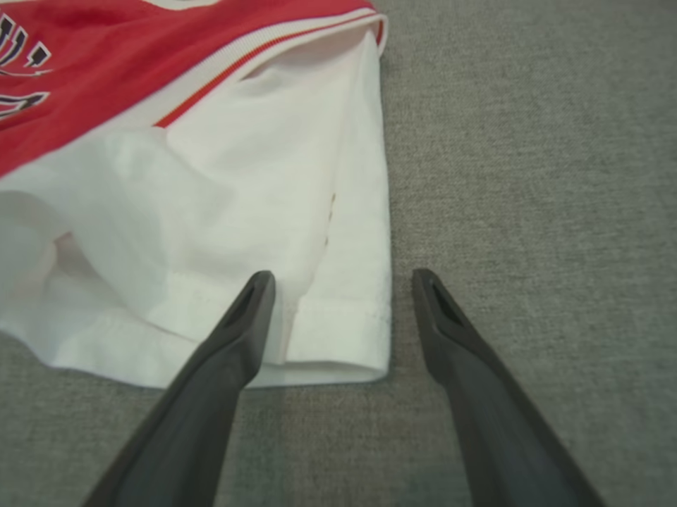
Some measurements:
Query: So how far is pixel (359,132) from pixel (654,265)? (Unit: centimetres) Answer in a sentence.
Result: The estimated distance from pixel (654,265) to pixel (359,132) is 9.0 cm.
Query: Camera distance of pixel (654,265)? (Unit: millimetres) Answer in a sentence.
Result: In camera coordinates, pixel (654,265) has a depth of 93 mm.
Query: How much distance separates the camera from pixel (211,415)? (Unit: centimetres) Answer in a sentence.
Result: The depth of pixel (211,415) is 6.6 cm.
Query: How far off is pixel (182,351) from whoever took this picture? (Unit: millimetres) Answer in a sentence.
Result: Pixel (182,351) appears at a camera distance of 96 mm.
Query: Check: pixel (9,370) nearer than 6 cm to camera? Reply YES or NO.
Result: NO
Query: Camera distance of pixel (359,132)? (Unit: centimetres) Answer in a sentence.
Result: The distance from the camera to pixel (359,132) is 11.1 cm.
